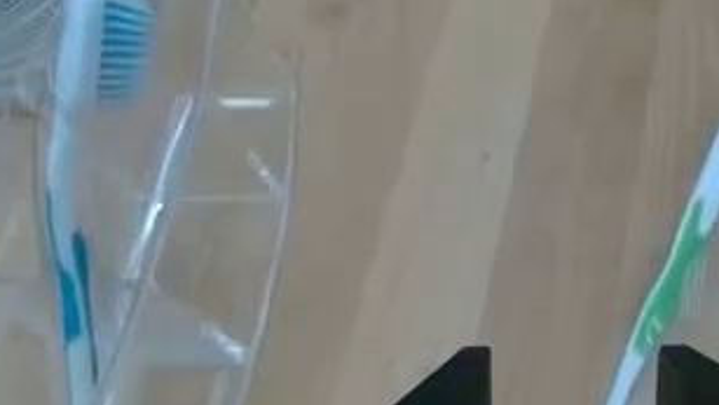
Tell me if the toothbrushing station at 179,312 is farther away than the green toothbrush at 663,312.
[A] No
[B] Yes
B
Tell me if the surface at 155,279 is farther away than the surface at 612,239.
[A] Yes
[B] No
A
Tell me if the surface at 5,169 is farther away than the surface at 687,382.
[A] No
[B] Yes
B
